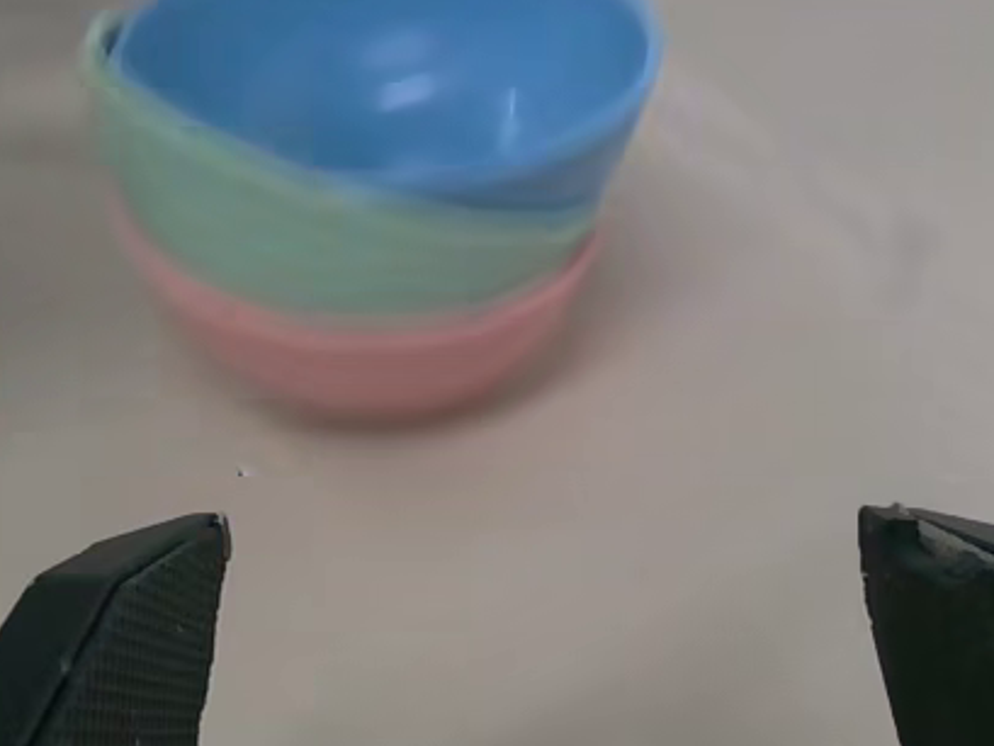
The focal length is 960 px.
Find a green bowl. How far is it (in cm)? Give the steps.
Location: (283, 236)
Opposite edges: (96, 123), (510, 291)
Span in the image = √((510 - 96)² + (291 - 123)²) = 447 px
Physical span ≈ 10.6 cm
Depth = focal length × physical span / span in the image = 960 × 10.6 / 447 = 22.8 cm
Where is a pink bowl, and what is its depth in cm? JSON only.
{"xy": [428, 365], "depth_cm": 23.8}
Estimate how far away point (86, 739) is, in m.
0.066
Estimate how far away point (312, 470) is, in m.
0.252
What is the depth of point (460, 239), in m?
0.215
